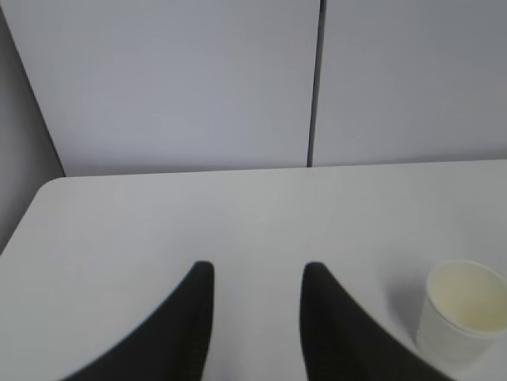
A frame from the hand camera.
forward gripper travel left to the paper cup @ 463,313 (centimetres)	19
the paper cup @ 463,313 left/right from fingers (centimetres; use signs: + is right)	19
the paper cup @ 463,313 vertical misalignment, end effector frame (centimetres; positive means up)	-17
